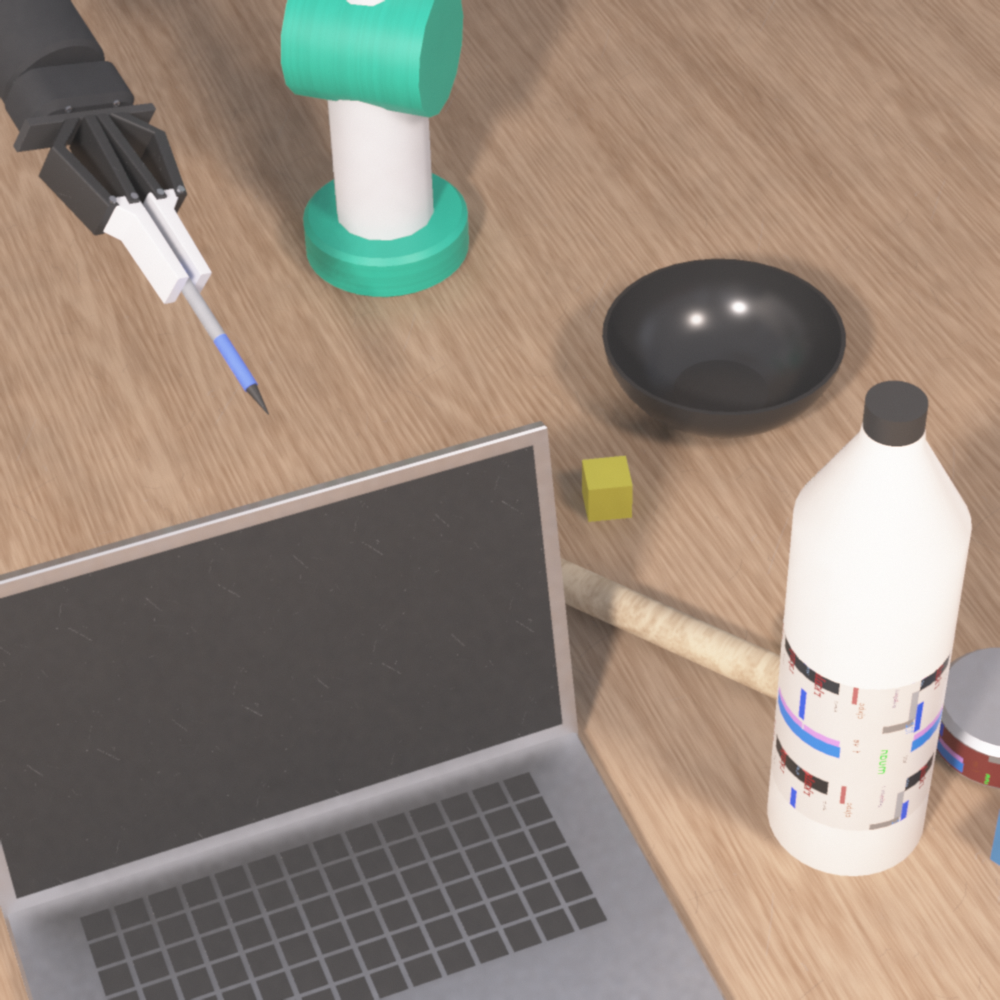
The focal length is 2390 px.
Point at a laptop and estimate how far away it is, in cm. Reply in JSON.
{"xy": [322, 757], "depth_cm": 132.2}
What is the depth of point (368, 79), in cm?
157.4
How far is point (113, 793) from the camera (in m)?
1.282
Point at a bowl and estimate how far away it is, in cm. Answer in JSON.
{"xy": [723, 346], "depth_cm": 163.5}
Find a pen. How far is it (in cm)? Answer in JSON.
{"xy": [222, 342], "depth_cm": 136.9}
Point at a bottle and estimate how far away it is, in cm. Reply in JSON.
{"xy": [867, 643], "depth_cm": 118.7}
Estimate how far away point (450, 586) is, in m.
1.297
